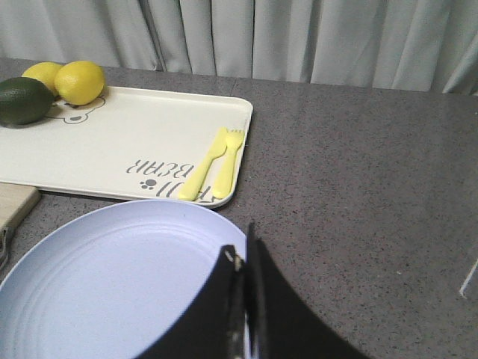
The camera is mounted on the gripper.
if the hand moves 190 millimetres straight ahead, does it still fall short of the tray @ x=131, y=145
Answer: Yes.
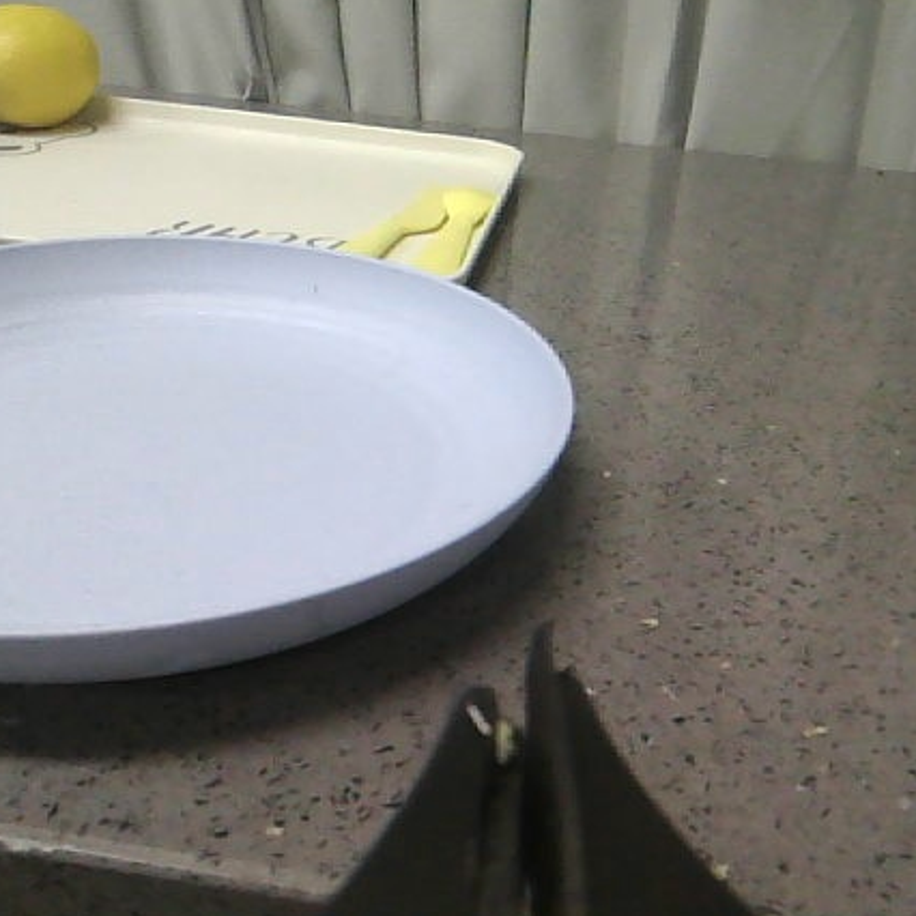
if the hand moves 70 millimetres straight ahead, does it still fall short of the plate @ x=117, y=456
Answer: Yes.
